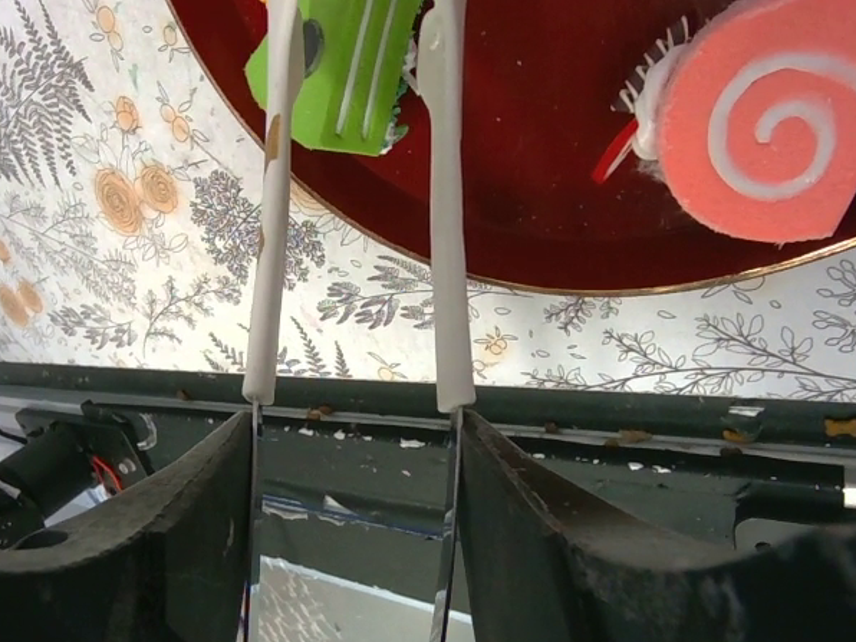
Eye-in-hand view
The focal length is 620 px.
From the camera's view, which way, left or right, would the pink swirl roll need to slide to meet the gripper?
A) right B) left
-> B) left
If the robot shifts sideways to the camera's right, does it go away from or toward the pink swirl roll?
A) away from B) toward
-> B) toward
